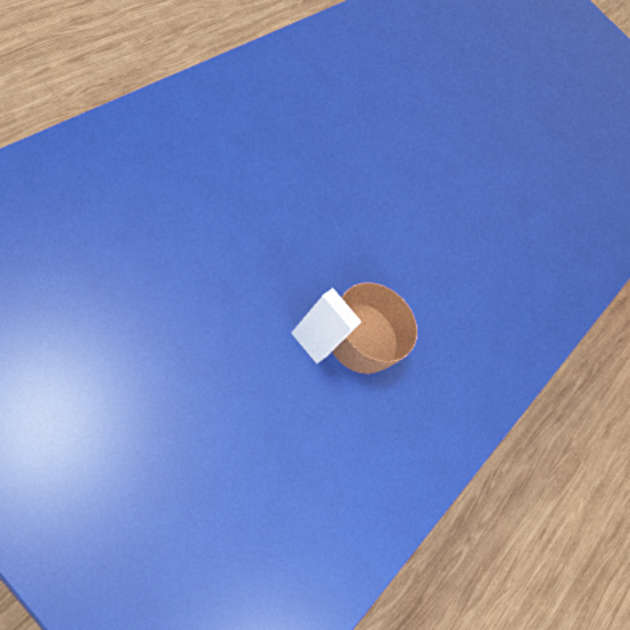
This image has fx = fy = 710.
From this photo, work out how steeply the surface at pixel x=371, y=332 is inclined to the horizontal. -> 0 degrees.
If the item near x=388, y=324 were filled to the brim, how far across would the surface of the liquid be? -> 5 inches.
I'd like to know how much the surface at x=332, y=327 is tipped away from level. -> 90 degrees.
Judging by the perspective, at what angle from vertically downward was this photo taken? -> 36 degrees.
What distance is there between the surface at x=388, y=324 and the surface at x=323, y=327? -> 7 inches.
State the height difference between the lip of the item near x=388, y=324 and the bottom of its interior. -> 2 inches.
